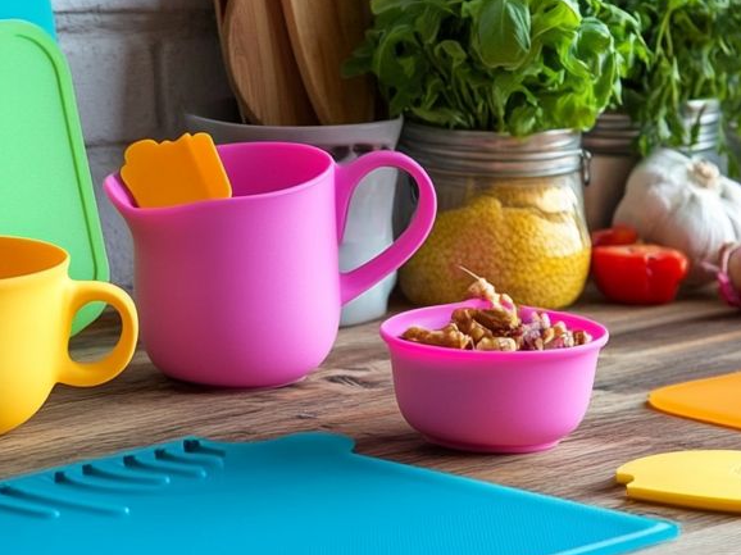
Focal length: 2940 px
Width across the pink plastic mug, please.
approx. 0.17 m

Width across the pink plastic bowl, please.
approx. 0.09 m

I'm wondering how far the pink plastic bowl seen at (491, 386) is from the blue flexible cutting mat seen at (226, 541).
approx. 0.17 m

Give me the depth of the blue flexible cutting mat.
approx. 1.26 m

